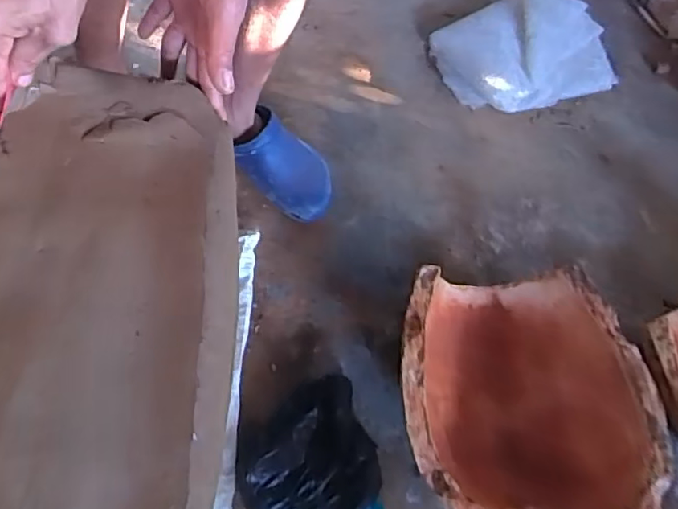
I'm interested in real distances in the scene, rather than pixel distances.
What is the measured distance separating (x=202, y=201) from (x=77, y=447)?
17.8 cm

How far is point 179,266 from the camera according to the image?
1.243ft

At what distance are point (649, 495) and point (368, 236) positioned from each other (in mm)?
453

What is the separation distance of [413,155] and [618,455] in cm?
49.8

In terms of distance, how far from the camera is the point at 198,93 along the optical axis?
44.4 cm

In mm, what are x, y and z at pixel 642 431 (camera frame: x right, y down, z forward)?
(345, 196, 762)

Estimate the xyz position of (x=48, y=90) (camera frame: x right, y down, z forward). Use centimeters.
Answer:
(-23.2, -13.0, 39.8)

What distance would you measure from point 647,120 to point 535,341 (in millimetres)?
549

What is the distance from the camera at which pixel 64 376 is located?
13.76 inches

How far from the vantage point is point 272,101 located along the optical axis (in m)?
0.975

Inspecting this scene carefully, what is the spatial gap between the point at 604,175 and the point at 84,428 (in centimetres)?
96.9

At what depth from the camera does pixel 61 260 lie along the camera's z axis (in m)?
0.367

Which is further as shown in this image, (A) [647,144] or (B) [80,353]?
(A) [647,144]

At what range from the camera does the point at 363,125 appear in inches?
39.27

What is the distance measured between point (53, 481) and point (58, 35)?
0.287 meters

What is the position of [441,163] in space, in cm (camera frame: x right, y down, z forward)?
(16.9, -16.3, 98.2)

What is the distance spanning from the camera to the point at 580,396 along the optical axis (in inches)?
32.04

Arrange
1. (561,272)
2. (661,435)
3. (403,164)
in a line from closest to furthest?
(661,435)
(561,272)
(403,164)

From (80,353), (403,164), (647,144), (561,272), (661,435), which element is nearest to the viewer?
(80,353)

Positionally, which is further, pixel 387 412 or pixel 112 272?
pixel 387 412

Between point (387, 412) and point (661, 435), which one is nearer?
point (661, 435)

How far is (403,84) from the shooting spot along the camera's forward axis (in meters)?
1.038

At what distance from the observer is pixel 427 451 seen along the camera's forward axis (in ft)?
2.289
